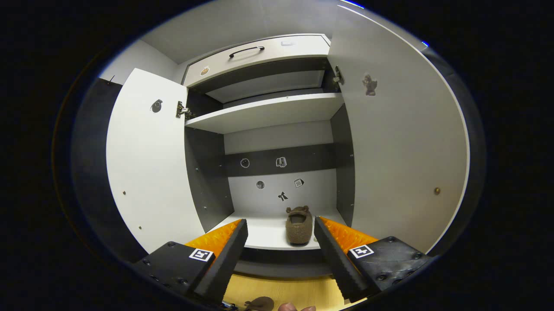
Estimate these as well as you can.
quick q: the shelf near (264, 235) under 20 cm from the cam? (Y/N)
N

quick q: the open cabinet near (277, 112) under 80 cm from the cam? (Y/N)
Y

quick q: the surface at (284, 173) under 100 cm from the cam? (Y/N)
Y

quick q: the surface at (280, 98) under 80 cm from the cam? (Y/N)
Y

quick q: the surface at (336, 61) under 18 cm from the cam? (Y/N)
N

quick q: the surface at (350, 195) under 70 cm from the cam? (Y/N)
Y

